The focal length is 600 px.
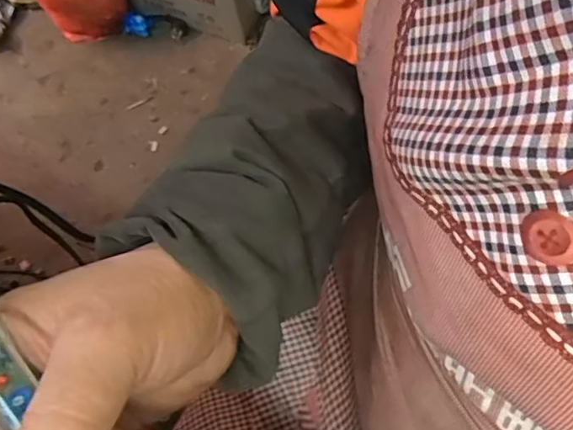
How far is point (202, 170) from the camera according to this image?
0.967 ft

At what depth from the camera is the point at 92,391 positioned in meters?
0.205

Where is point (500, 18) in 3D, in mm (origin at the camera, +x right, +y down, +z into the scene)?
(58, -53, 159)

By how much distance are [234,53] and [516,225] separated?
144.3 centimetres

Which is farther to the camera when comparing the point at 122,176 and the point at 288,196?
the point at 122,176

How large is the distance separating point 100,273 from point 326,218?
0.398 ft

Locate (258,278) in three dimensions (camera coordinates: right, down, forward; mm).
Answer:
(-12, 27, 262)

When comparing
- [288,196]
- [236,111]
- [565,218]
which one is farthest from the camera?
[236,111]

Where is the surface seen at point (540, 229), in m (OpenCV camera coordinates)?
(0.072, 0.004, 0.168)

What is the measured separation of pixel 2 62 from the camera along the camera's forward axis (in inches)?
62.43

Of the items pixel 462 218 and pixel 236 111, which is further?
pixel 236 111

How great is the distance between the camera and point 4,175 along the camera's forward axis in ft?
4.665

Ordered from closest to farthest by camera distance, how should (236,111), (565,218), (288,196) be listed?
1. (565,218)
2. (288,196)
3. (236,111)

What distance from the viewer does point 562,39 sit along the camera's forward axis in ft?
0.469

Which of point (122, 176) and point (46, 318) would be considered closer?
point (46, 318)

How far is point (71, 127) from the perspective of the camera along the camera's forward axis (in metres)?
1.471

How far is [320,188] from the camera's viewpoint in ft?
1.055

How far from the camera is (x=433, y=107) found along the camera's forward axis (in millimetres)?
202

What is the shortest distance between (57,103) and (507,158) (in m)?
1.499

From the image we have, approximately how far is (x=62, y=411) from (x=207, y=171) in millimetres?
131

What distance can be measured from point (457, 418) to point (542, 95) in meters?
0.186

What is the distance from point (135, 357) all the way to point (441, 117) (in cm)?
13.5

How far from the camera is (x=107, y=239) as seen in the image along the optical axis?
0.283m
